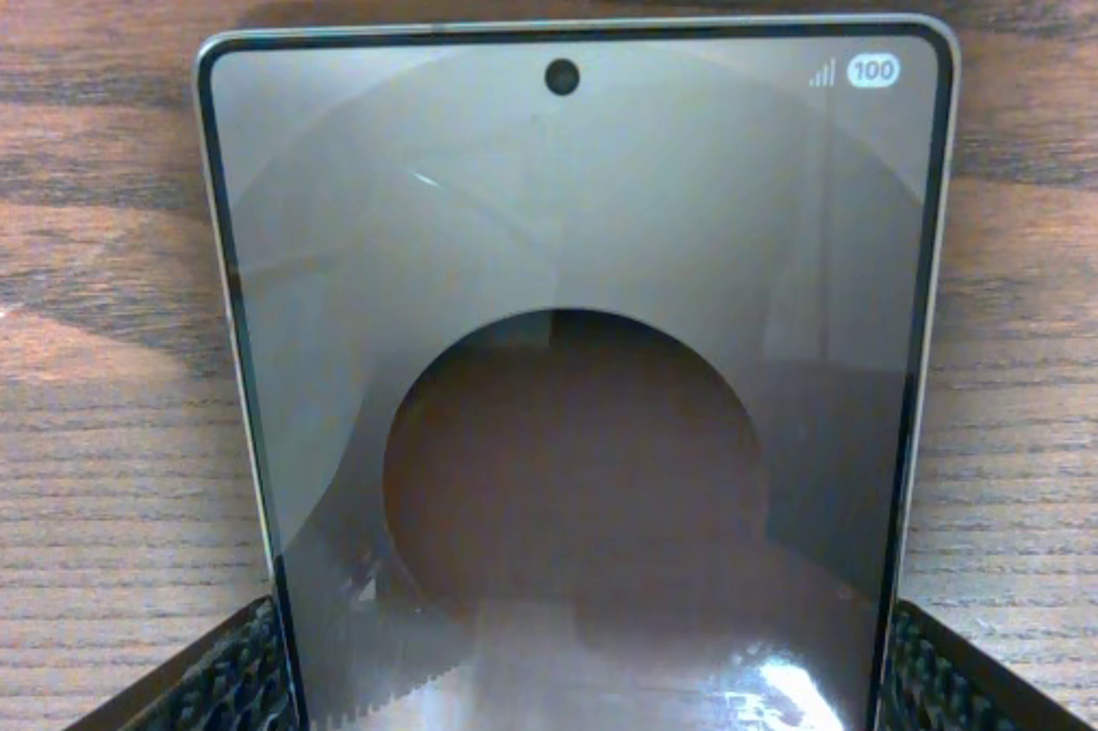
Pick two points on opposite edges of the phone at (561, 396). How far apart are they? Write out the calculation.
True span ≈ 7.9 cm
Opposite edges: (241, 396), (921, 396)
Span in the image = 921 − 241 = 680 px
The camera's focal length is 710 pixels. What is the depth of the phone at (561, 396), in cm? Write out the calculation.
Distance = focal length × true span / span in the image = 710 × 7.9 / 680 = 8.2 cm
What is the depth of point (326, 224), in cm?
7.6
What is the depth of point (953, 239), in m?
0.08
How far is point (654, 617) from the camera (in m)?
0.09
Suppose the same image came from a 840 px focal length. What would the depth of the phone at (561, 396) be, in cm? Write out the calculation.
Distance = focal length × true span / span in the image = 840 × 7.9 / 680 = 9.8 cm
